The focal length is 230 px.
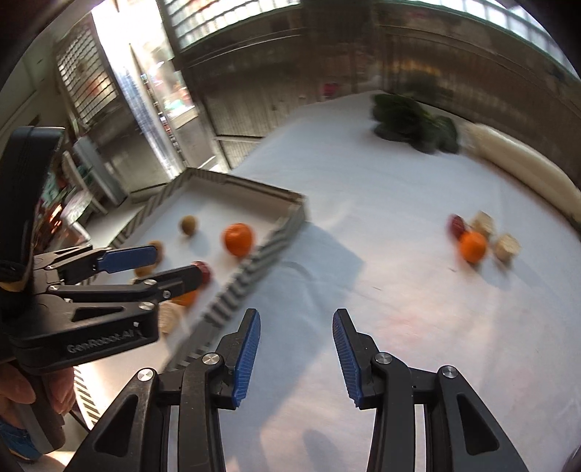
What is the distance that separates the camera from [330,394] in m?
0.14

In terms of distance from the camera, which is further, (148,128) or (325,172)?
(148,128)

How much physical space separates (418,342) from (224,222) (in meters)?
0.25

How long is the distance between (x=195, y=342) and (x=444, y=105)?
672 mm

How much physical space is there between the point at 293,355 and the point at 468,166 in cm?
36.9

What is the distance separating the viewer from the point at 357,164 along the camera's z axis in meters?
0.30

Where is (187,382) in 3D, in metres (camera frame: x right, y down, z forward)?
(-0.035, 0.048, 0.058)

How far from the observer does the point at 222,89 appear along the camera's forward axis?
2.558 ft

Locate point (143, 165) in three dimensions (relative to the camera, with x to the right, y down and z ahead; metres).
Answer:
(-1.317, -0.668, 1.658)

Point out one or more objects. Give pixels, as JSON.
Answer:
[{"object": "long white vegetable", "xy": [518, 163]}, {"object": "wide table", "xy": [364, 328]}]

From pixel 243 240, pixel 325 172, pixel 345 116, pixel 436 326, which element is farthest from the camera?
pixel 345 116

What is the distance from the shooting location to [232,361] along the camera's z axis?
0.07 metres

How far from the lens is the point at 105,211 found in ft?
7.00

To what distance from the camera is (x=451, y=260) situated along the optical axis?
0.18 meters

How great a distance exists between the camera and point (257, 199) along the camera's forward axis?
27.4 cm

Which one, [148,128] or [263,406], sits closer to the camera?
[263,406]

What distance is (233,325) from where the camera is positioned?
0.615 feet

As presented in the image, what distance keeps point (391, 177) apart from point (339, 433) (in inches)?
11.52
